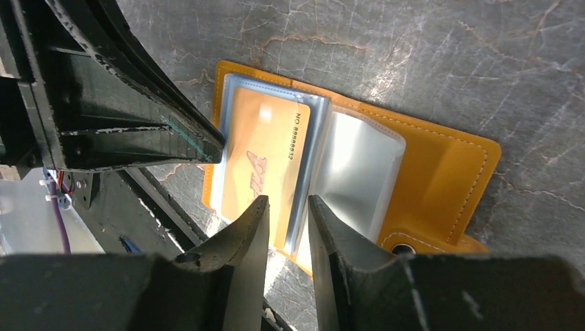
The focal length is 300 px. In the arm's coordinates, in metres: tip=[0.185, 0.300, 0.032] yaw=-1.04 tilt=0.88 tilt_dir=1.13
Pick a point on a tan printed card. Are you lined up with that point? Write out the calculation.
Tan printed card: at (269, 124)
Going straight down, the gripper lands at: (302, 194)
Gap right in the picture ≈ -0.021 m
Gap up in the picture ≈ 0.037 m
Picture right, in the arm's axes = (cos(yaw), sin(yaw)) = (cos(-1.04), sin(-1.04)) = (0.506, -0.862)
Picture up, in the arm's axes = (-sin(yaw), cos(yaw)) = (0.862, 0.506)
Move = gap right * picture right + gap up * picture up = -0.021 * (0.506, -0.862) + 0.037 * (0.862, 0.506) = (0.021, 0.037) m
Target = tip + move = (0.185, 0.300) + (0.021, 0.037) = (0.206, 0.337) m
Distance to move = sqrt(0.021^2 + 0.037^2) = 0.043 m
Lined up (within 0.02 m)? 0.043 >= 0.02, so no
